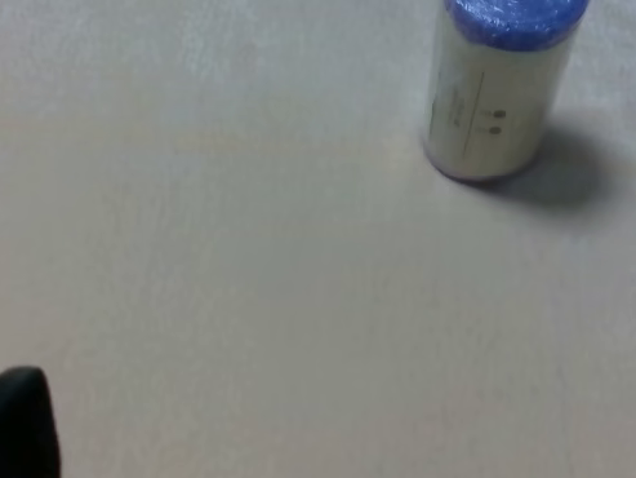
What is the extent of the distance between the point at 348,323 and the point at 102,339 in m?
0.12

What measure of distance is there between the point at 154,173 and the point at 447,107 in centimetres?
16.4

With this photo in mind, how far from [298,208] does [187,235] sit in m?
0.06

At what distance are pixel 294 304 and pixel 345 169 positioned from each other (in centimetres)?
9.0

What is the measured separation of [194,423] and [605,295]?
0.21 metres

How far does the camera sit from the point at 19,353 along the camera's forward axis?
1.236 feet

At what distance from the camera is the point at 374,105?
463mm

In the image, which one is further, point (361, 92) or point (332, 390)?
point (361, 92)

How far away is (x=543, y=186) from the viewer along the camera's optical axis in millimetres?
433

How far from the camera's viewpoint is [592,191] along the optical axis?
431mm

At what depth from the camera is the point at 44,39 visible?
1.589 feet

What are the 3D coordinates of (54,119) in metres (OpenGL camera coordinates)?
(-0.150, 0.068, -0.453)

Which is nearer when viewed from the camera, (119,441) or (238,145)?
(119,441)

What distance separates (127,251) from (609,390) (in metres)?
0.24

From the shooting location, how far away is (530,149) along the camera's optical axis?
0.42 meters

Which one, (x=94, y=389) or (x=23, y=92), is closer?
(x=94, y=389)

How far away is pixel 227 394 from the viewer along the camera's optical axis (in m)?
0.36

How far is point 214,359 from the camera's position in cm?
37.4

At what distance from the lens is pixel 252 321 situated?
0.39 m

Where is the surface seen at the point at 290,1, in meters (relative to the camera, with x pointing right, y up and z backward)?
(-0.018, 0.153, -0.504)

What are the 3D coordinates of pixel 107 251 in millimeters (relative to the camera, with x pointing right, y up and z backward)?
(-108, -6, -409)
